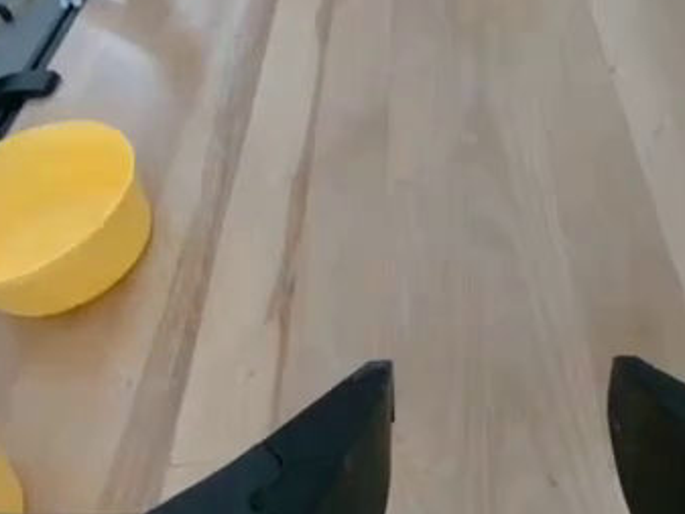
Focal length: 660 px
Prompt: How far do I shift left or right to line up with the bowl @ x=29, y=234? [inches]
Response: 10 left

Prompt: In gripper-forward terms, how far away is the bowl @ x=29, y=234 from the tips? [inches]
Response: 11

